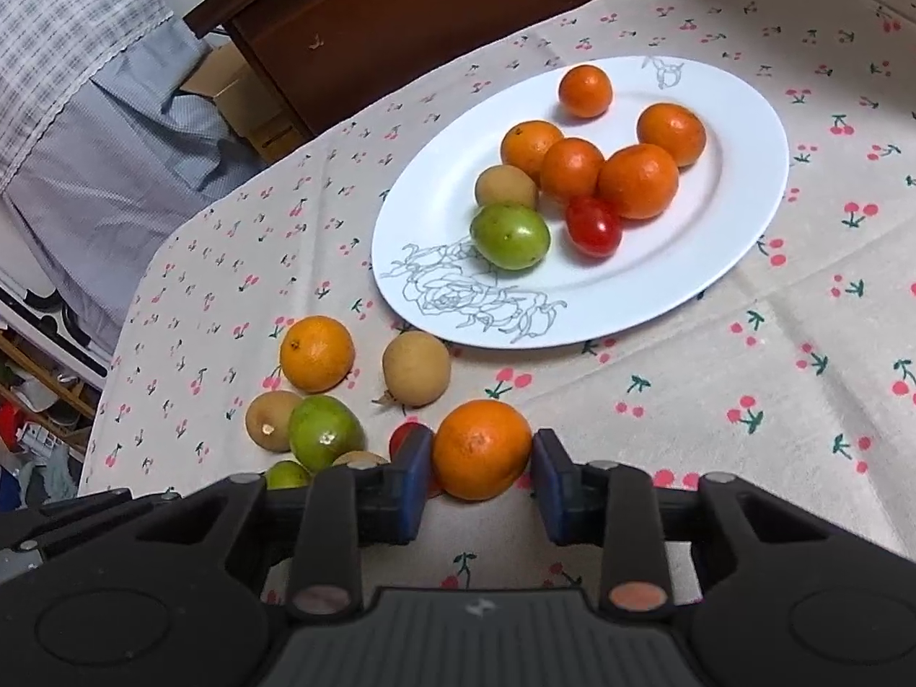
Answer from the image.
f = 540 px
Considering the gripper fingers open to 5 cm, is the cherry tomato seen at (592, 222) too wide to fit between them? (Y/N)
N

The cherry tomato seen at (592, 222) stays put; if you carried the white plate seen at (432, 277) there, would you move it right or left across the image?
Right

If the robot picked up the white plate seen at (432, 277) and carried it to the tangerine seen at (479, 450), would that object end up farther from the camera or closer to it than where it started?
Closer

To be at the tangerine, must the green fruit seen at (512, 235) go farther from the camera or closer to it?
Closer

